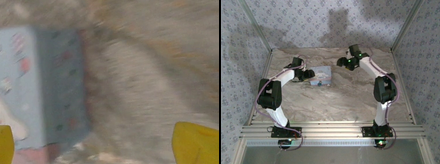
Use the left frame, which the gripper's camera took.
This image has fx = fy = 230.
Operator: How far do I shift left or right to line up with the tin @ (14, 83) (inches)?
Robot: Maybe 2.7 inches to the left.
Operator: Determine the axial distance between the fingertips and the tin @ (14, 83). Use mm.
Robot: The tin @ (14, 83) is 98 millimeters ahead.
